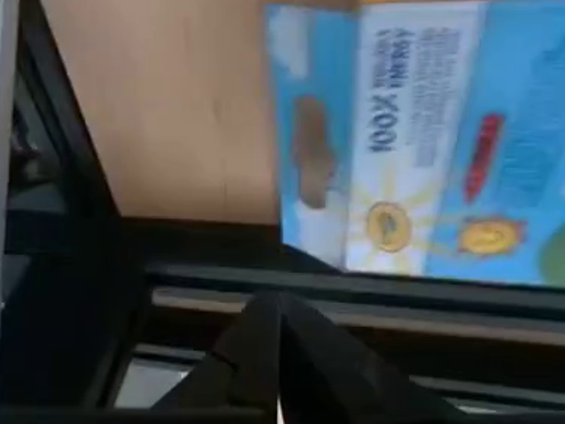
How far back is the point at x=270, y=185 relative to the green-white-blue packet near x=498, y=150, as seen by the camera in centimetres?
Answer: 5 cm
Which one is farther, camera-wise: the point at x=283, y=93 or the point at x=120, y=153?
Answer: The point at x=120, y=153
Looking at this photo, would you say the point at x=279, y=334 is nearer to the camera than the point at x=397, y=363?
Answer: Yes
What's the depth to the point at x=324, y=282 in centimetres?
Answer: 16 cm
